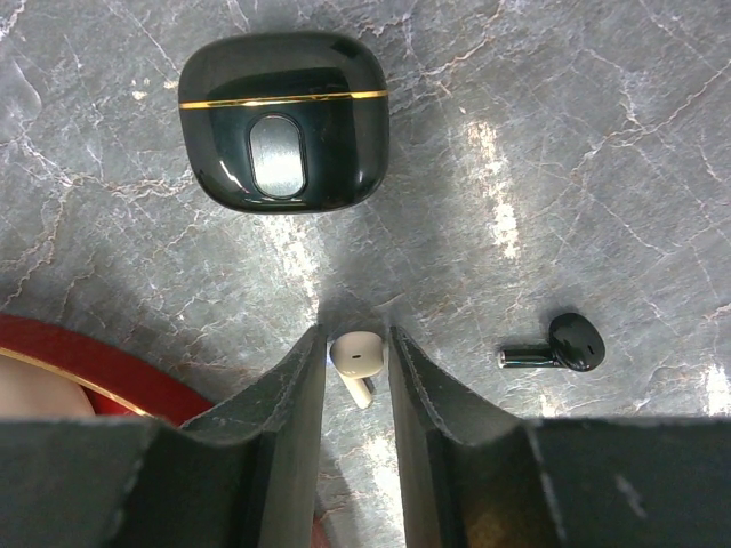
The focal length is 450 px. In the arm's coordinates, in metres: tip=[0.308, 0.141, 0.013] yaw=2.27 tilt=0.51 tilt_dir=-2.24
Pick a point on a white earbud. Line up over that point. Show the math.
White earbud: pixel (356, 353)
Spot straight below the gripper: (357, 337)
Error right in the image ~ 0.000 m
Error up in the image ~ -0.003 m
Image right, in the arm's axes = (cos(yaw), sin(yaw)) = (cos(2.27), sin(2.27)) = (-0.644, 0.765)
Image up, in the arm's axes = (-sin(yaw), cos(yaw)) = (-0.765, -0.644)
Move = error right * image right + error up * image up = 0.000 * (-0.644, 0.765) + (-0.003) * (-0.765, -0.644) = (0.002, 0.002) m
New position = tip + move = (0.308, 0.141) + (0.002, 0.002) = (0.310, 0.143) m
Distance to move = sqrt(0.002**2 + 0.002**2) = 0.003 m
Lined up before moving (within 0.02 m)? 0.003 < 0.02, so yes
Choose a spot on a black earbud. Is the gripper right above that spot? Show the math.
Black earbud: pixel (575, 348)
Spot straight below the gripper: (357, 337)
Error right in the image ~ 0.066 m
Error up in the image ~ 0.003 m
Image right, in the arm's axes = (cos(yaw), sin(yaw)) = (cos(2.27), sin(2.27)) = (-0.644, 0.765)
Image up, in the arm's axes = (-sin(yaw), cos(yaw)) = (-0.765, -0.644)
Move = error right * image right + error up * image up = 0.066 * (-0.644, 0.765) + 0.003 * (-0.765, -0.644) = (-0.045, 0.049) m
New position = tip + move = (0.308, 0.141) + (-0.045, 0.049) = (0.263, 0.190) m
Distance to move = sqrt((-0.045)**2 + 0.049**2) = 0.067 m
Lined up (within 0.02 m)? 0.067 >= 0.02, so no
